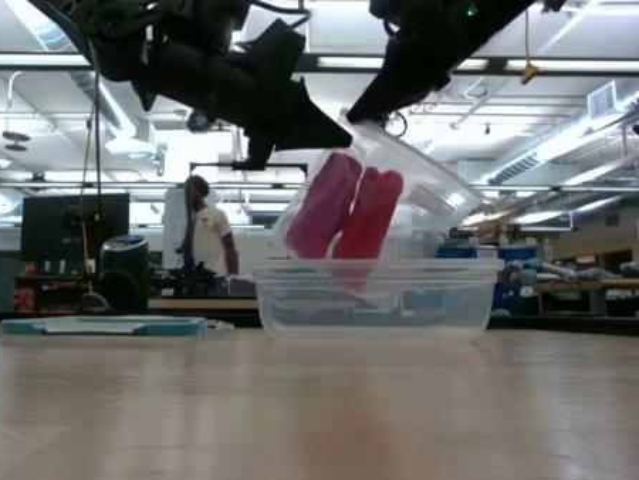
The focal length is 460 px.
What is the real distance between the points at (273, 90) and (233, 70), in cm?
9.0
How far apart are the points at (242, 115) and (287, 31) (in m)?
0.09
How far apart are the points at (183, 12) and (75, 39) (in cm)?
10.9
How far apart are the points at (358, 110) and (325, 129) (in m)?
0.04
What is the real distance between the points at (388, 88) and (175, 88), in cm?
20.6
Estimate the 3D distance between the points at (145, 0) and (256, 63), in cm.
11.8
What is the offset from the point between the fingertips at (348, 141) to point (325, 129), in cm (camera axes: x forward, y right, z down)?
-1.2, -2.5, -0.8
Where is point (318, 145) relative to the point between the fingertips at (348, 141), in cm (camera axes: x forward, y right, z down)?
0.0, -3.0, 0.4
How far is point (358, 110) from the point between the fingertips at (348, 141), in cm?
3.2
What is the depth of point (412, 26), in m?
0.37
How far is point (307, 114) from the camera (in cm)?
45.9
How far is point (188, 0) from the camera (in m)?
0.47
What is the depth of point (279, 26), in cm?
45.9
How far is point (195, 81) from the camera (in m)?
0.45
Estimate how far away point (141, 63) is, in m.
0.47
